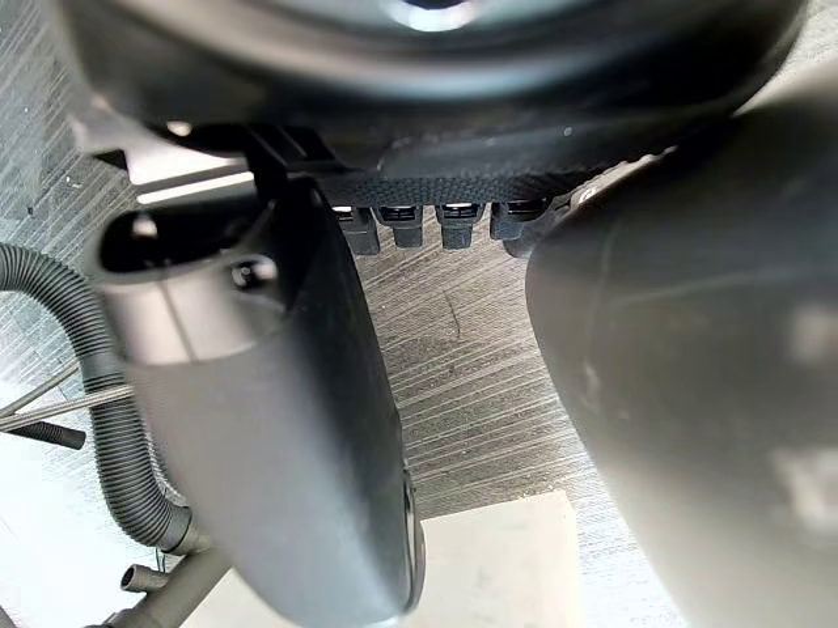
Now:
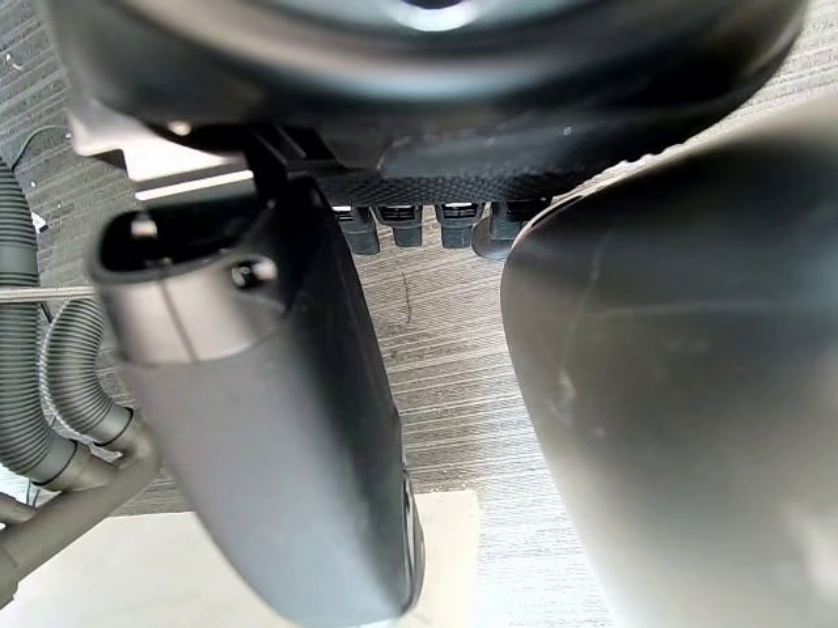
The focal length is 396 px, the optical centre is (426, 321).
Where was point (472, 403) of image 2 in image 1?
[540, 403]
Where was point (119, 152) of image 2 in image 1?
on the gripper
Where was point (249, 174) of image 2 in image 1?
on the gripper
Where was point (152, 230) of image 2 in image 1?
on the gripper
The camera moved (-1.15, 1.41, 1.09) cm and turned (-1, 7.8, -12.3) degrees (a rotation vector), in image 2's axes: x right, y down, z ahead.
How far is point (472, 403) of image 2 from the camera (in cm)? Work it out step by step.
Match in image 1: (540, 403)
Lens distortion: small
Without the rotation = (540, 403) rotated by (1, -7.8, 12.3) degrees = (465, 410)
Disparity in x = 465 - 472 = -7 px, too small to triangulate
Depth by eye ~ 73.4 cm
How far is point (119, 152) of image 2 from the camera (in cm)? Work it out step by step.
Match in image 1: it moves with the camera, so can't triangulate
Depth by eye ~ 5.1 cm
